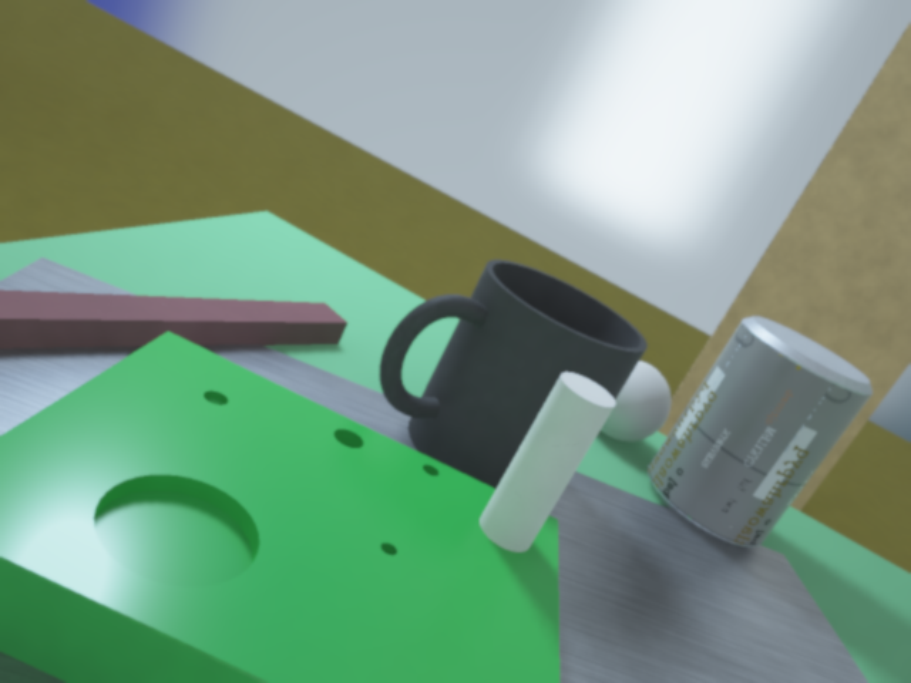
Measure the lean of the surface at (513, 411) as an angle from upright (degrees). Around 0 degrees
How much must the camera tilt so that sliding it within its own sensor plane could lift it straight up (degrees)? Around 19 degrees
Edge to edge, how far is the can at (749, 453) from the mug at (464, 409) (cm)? Around 7.1 cm
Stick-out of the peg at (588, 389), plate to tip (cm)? Around 6.3 cm
